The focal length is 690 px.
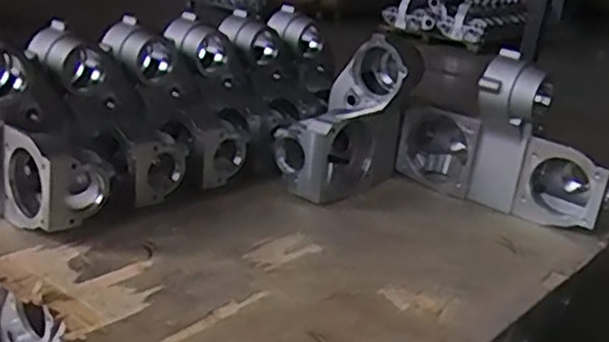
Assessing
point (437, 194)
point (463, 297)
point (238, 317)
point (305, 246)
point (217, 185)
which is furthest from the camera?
point (437, 194)

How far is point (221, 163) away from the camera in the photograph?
4.564 ft

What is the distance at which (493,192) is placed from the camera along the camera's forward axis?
1.48 meters

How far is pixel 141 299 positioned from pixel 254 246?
0.27 m

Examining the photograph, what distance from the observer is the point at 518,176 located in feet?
4.72

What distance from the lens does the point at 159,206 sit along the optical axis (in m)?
1.29

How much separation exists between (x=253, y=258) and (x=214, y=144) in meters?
0.28

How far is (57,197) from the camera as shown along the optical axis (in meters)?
1.13

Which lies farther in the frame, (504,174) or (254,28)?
(254,28)

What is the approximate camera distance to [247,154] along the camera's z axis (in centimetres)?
143.8

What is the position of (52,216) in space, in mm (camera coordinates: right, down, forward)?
(-421, 76, 1140)

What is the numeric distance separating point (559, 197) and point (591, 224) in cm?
10.5

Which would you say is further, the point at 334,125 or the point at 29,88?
the point at 334,125

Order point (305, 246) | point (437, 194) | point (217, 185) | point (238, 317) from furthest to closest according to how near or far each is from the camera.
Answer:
point (437, 194), point (217, 185), point (305, 246), point (238, 317)

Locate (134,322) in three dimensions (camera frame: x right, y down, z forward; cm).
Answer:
(-24.1, 21.5, 96.9)

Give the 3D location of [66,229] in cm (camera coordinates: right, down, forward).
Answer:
(-40.7, 10.0, 116.4)

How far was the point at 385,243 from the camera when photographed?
1.30 metres

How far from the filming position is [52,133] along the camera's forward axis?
1.26 m

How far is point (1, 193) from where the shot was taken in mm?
1218

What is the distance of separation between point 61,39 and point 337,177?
2.089 ft

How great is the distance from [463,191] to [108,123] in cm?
76.9

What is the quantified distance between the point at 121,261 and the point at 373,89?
2.208ft
